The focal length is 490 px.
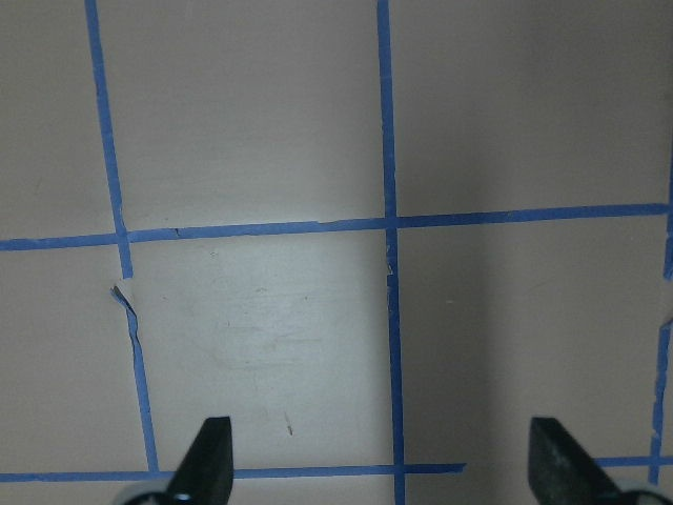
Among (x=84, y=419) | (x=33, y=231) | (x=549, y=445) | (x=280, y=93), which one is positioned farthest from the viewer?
(x=84, y=419)

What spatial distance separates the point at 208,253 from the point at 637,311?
388 mm

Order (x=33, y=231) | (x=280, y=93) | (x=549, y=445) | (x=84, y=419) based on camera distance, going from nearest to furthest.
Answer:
(x=549, y=445), (x=280, y=93), (x=33, y=231), (x=84, y=419)

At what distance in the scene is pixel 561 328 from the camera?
17.29 inches

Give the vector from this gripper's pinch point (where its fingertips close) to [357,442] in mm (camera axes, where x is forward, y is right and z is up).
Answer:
(306, 3, -124)

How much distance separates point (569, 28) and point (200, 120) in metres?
0.314

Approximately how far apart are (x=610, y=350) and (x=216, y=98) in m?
0.415

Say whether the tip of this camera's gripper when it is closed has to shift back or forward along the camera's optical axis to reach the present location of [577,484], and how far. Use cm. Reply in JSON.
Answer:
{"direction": "back", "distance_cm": 4.6}

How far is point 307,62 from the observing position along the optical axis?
0.404 m

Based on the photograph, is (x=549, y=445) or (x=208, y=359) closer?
(x=549, y=445)

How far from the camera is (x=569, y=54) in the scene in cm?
39.6

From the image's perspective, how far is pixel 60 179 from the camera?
430mm

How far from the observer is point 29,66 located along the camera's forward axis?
41.3 cm

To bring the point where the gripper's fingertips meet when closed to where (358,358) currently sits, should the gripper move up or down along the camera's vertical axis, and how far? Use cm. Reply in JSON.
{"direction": "down", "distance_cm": 4.0}

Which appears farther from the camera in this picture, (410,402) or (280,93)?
(410,402)

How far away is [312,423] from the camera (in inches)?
18.29

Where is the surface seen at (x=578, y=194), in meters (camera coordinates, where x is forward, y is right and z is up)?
(0.417, 0.204, 0.049)

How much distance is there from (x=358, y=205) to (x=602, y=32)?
24.2 cm

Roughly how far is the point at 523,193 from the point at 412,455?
0.870 ft

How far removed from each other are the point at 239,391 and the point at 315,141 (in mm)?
243

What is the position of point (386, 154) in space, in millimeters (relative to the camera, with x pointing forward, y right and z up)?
(416, 39, 83)

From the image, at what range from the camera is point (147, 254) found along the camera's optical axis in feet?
1.443

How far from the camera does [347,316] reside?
0.444 m

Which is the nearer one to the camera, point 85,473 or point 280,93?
point 280,93

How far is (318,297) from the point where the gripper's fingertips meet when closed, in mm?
284

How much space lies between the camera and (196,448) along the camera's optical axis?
125 millimetres

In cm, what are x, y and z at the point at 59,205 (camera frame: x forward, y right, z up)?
(43.5, -25.2, 4.1)
